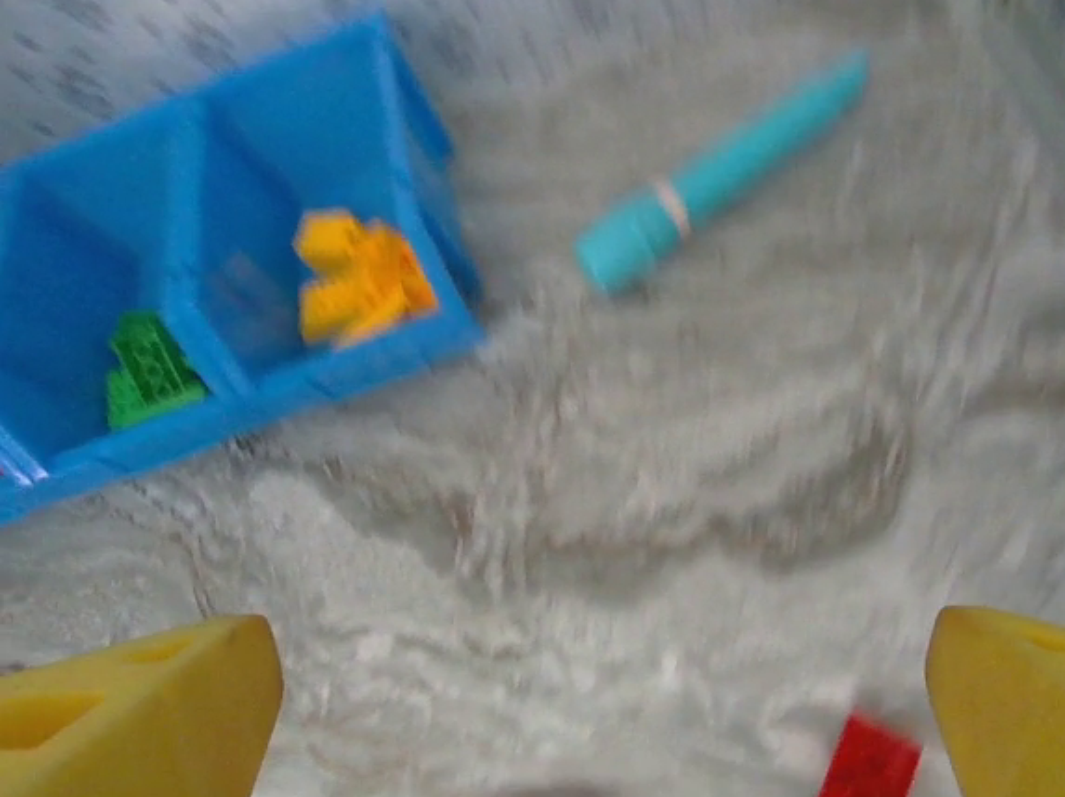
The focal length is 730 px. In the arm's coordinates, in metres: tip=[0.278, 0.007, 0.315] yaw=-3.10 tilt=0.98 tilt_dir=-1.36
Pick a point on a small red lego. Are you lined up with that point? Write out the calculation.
Small red lego: at (874, 766)
Where the gripper would land if it went straight down: (762, 744)
Gap right in the picture ≈ 0.049 m
Gap up in the picture ≈ -0.011 m
Picture right, in the arm's axes = (cos(yaw), sin(yaw)) = (cos(-3.10), sin(-3.10)) = (-0.999, -0.042)
Picture up, in the arm's axes = (-sin(yaw), cos(yaw)) = (0.042, -0.999)
Move = gap right × picture right + gap up × picture up = 0.049 × (-0.999, -0.042) + (-0.011) × (0.042, -0.999) = (-0.049, 0.009) m
Goal = tip + move = (0.278, 0.007) + (-0.049, 0.009) = (0.229, 0.016) m
Length of the move = √((-0.049)² + 0.009²) = 0.050 m
Lined up (within 0.02 m)? 0.050 ≥ 0.02, so no
